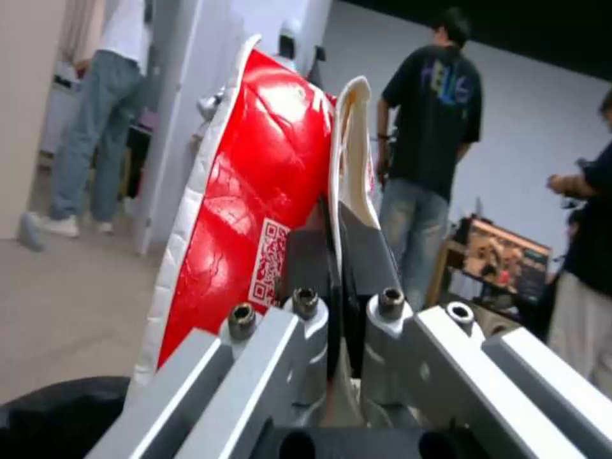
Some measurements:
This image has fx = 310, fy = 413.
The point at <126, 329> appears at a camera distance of 1.10 metres.
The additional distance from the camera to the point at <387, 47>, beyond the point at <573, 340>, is 2.56 metres.
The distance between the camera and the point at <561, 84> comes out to 3.63 metres.
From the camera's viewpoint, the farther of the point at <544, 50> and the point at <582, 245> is the point at <544, 50>.
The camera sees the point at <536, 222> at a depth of 3.66 metres.
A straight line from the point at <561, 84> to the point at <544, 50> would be 0.39 metres long.
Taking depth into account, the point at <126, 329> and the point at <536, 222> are 4.25 metres apart.
